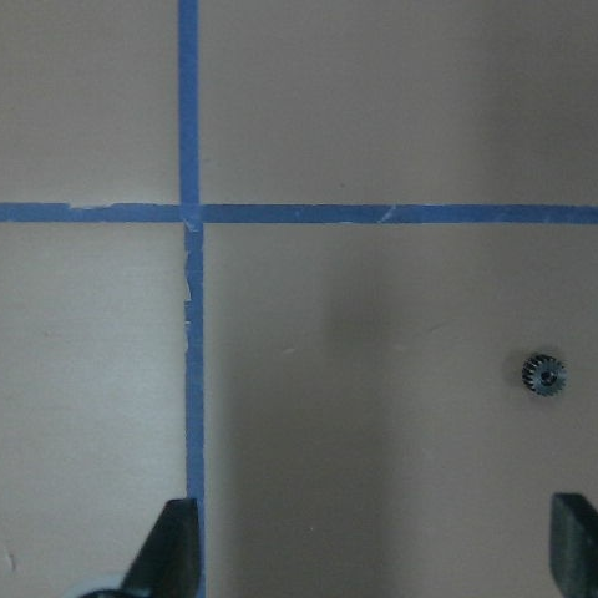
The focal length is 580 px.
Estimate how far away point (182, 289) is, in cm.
31.2
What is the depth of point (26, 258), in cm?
30.7
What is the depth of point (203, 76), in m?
0.30
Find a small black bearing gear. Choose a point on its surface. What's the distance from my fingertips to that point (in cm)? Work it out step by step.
Where the fingertips would meet: pixel (370, 508), depth: about 16.0 cm
Small black bearing gear: pixel (542, 370), depth: about 31.9 cm
Forward = object depth - fingertip depth = 31.9 - 16.0 = 15.9 cm
Right of the fingertips: about 10.7 cm
Down from the fingertips: about -1.9 cm
Straight-line distance = sqrt(forward^2 + right^2 + down^2) = sqrt(15.9^2 + 10.7^2 + (-1.9)^2) = 19.3 cm
